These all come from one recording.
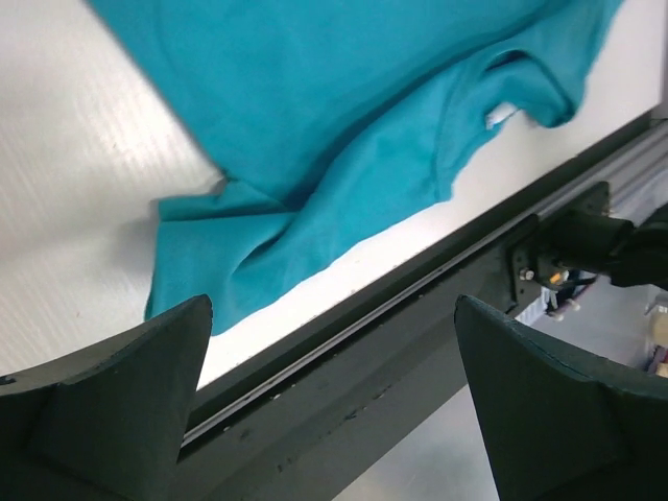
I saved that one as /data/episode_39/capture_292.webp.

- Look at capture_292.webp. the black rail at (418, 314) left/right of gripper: right
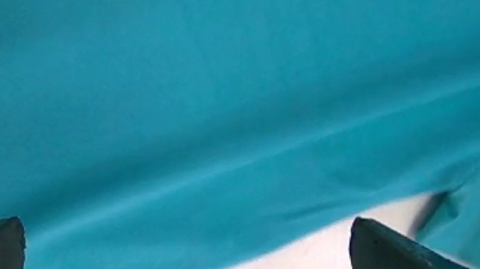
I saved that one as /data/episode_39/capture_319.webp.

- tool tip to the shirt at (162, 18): 11.7 centimeters
